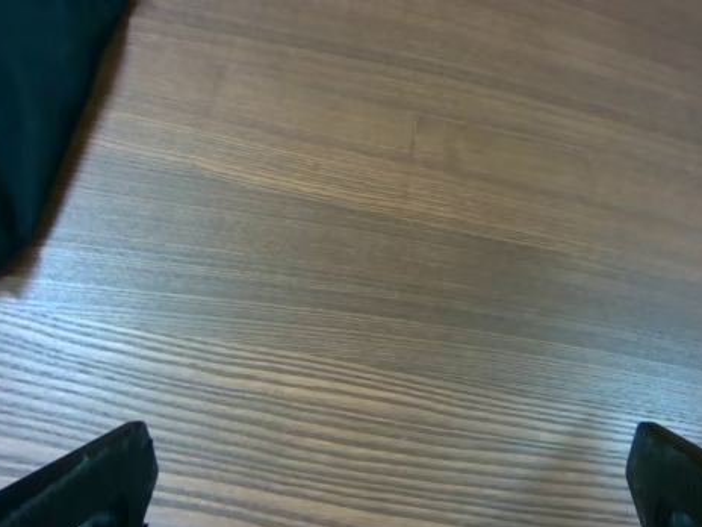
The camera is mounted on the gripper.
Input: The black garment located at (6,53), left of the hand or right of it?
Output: left
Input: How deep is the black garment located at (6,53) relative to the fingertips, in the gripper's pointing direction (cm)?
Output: 28.9 centimetres
